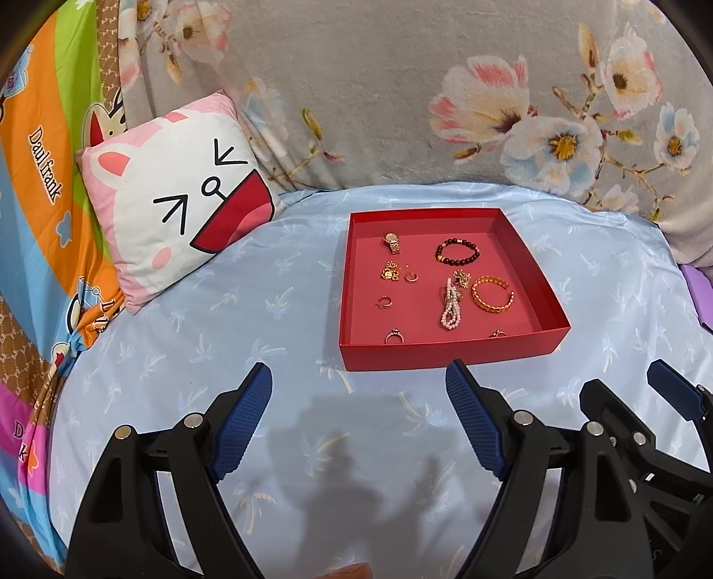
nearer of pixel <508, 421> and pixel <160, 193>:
Pixel <508, 421>
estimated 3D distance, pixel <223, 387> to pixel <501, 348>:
29 cm
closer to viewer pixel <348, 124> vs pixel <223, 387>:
Pixel <223, 387>
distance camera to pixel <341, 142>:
47 cm
